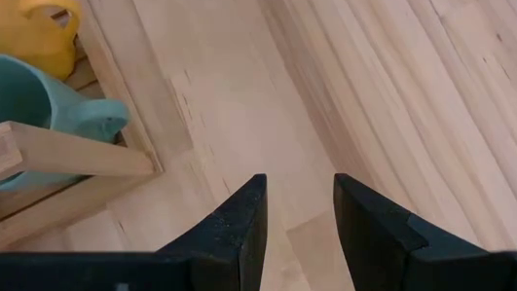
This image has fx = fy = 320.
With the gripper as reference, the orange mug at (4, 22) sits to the left.
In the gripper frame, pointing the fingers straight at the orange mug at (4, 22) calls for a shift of 195 millimetres left and 50 millimetres up.
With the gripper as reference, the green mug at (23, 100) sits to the left.
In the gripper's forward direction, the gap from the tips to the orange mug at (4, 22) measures 130 millimetres.
